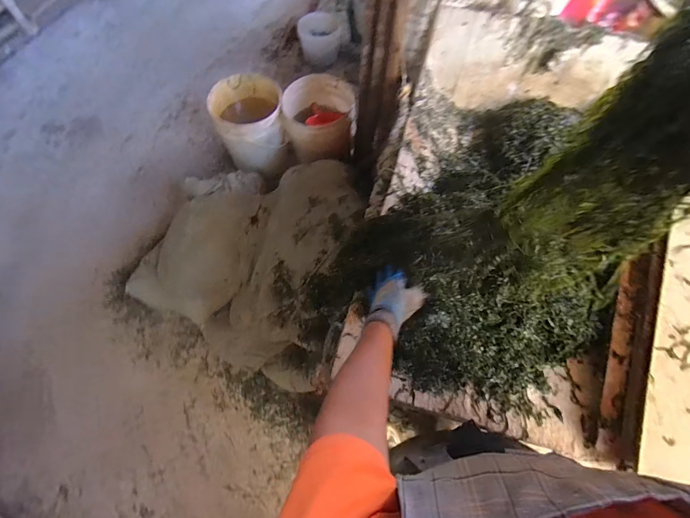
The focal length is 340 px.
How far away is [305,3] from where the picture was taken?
2278mm

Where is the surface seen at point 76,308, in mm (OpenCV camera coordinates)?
(-1124, 206, 1405)

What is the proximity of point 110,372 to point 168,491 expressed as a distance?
19.30 inches

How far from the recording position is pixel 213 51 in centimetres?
212.3

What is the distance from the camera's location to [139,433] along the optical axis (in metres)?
1.179

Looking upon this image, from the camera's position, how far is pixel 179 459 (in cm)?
115.7

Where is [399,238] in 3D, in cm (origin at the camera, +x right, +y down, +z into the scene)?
(10.7, -4.0, 65.5)

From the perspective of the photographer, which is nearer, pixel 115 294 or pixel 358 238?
pixel 358 238

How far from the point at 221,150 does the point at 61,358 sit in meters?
1.197

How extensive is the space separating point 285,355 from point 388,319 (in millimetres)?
755

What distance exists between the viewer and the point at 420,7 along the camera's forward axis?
0.768 metres

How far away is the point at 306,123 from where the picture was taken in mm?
1422

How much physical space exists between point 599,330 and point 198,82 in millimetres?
2303

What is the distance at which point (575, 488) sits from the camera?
0.184 metres

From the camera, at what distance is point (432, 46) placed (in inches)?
32.32

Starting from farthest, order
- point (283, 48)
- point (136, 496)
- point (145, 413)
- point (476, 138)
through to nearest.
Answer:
point (283, 48) > point (145, 413) > point (136, 496) > point (476, 138)

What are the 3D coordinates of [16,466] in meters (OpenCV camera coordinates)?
(-1.080, 0.683, 1.103)

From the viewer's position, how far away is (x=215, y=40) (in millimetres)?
2145

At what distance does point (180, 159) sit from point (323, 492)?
187.8 centimetres

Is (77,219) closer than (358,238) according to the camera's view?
No

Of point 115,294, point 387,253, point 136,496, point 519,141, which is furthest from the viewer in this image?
point 115,294

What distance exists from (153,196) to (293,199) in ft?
2.691
